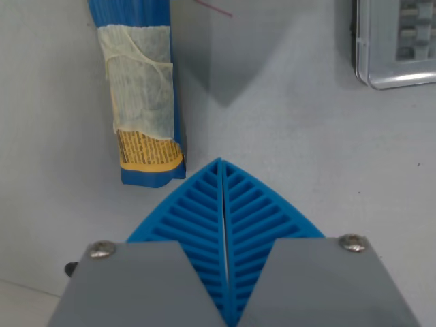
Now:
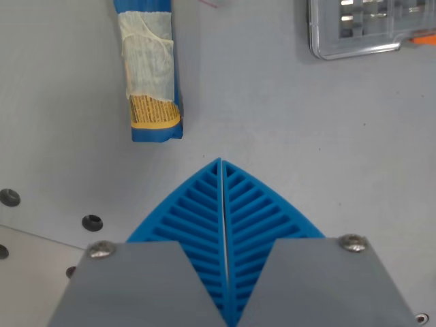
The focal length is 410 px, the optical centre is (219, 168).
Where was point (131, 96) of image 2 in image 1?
[118, 131]
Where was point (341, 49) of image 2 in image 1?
[398, 74]
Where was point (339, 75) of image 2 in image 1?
[390, 103]
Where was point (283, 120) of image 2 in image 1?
[314, 157]
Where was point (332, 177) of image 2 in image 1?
[372, 225]
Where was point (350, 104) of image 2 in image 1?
[401, 139]
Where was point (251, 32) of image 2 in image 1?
[276, 48]
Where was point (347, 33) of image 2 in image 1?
[407, 51]
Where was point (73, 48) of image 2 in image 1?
[45, 67]
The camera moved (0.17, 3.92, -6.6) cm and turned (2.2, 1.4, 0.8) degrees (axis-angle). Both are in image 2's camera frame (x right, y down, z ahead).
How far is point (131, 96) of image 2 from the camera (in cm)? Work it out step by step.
In image 1: (118, 131)
Lens distortion: small
Without the rotation = (118, 131) rotated by (-2.2, -1.4, -0.8) degrees = (107, 148)
Disparity in y = 148 - 96 = 52 px
Pixels from centre = 148 - 168 = -20 px
Depth = (focal length * move down - pixels from centre * move ahead) / disparity = (410 * 3.92 - (-20) * (-6.6)) / 52 = (1607.2 - 132) / 52 = 1475.2 / 52 = 28.4 cm
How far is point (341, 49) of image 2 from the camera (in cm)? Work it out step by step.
In image 1: (398, 74)
Lens distortion: small
Without the rotation = (398, 74) rotated by (-2.2, -1.4, -0.8) degrees = (384, 89)
Disparity in x = 384 - 341 = 43 px
Pixels from centre = 384 - 219 = 165 px
Depth = (focal length * move right - pixels from centre * move ahead) / disparity = (410 * 0.17 - 165 * (-6.6)) / 43 = (69.7 - (-1089)) / 43 = 1158.7 / 43 = 26.9 cm
